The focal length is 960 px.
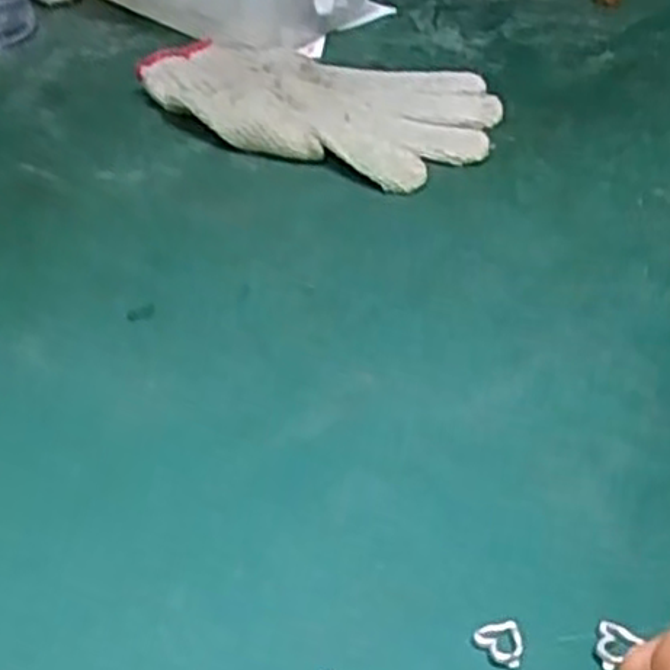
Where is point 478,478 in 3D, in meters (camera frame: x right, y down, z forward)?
(0.053, 0.053, 0.347)

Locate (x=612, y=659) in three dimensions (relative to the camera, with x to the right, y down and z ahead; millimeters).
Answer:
(84, 99, 282)

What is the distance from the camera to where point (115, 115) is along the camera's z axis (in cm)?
58.3

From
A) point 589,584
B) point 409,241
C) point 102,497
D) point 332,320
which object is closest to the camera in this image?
point 589,584

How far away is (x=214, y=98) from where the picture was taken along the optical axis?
1.807 ft

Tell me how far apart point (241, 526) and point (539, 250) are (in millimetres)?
215

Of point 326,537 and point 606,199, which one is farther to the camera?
point 606,199

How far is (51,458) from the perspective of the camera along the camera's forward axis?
0.37 m

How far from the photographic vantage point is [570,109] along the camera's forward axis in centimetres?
57.7

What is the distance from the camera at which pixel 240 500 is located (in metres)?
0.34

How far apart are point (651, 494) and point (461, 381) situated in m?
0.09

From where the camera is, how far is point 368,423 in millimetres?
372

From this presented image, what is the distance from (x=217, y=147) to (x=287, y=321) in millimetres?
161

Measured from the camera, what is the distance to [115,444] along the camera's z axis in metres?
0.37

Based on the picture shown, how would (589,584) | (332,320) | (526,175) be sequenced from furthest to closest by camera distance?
(526,175)
(332,320)
(589,584)

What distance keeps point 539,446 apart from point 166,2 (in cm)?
46.3

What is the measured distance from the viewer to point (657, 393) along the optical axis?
0.38m

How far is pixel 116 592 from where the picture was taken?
1.035 feet

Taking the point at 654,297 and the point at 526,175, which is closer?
the point at 654,297

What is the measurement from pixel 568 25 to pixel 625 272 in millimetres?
305

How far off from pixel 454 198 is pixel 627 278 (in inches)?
4.05

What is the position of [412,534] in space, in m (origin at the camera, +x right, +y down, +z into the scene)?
(0.027, 0.069, 0.329)

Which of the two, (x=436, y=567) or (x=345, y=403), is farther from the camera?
(x=345, y=403)
